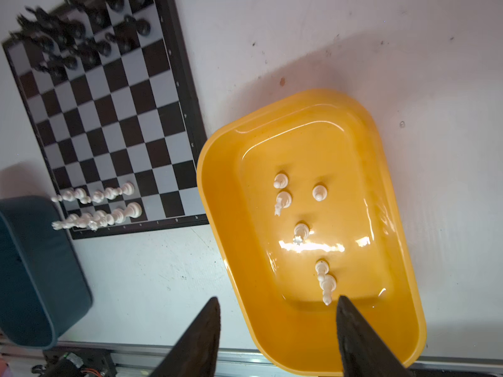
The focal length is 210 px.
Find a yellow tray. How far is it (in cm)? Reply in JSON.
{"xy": [310, 136], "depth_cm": 22.5}
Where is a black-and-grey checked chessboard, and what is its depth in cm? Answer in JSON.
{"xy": [117, 121], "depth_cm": 27.2}
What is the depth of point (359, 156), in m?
0.211
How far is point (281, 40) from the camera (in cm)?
21.7
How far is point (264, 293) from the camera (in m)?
0.251
